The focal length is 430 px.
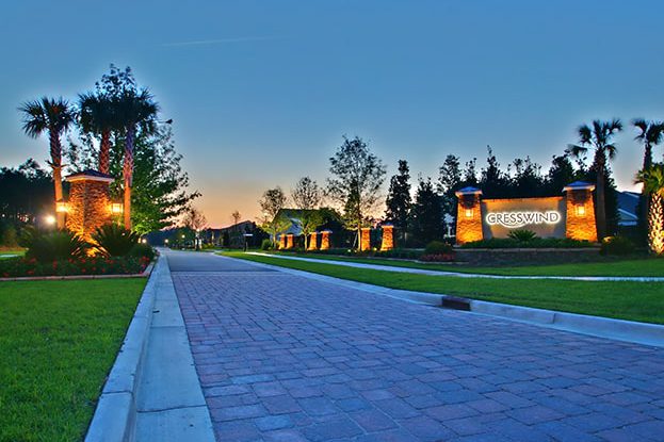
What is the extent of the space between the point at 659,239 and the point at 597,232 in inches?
151

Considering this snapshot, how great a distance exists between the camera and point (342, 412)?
3.33m

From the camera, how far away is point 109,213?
749 inches

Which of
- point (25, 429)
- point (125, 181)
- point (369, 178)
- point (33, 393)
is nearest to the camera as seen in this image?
point (25, 429)

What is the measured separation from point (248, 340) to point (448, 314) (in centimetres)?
396

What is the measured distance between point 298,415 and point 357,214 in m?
34.0

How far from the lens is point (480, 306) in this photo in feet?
27.9

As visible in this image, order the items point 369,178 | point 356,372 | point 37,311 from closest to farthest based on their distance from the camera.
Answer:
point 356,372 → point 37,311 → point 369,178

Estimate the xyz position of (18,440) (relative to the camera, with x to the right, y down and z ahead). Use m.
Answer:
(-1.68, 1.18, 2.32)

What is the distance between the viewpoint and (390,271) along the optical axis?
17281 millimetres

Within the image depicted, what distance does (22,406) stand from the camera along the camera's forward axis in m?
2.79

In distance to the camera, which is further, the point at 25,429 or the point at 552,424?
the point at 552,424

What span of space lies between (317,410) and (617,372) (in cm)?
322

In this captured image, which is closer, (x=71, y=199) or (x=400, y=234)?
(x=71, y=199)

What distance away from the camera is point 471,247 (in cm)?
2431

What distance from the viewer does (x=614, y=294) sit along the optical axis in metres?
8.95

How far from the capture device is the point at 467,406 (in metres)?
3.46

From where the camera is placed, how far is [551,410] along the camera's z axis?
3.38 metres

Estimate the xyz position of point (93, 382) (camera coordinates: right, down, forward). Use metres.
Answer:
(-1.82, 1.24, 3.30)

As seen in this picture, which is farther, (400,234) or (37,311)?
(400,234)

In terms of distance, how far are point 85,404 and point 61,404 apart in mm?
152

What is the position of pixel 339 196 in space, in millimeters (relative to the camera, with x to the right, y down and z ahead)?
(656, -2155, 38000)

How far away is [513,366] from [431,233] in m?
40.7
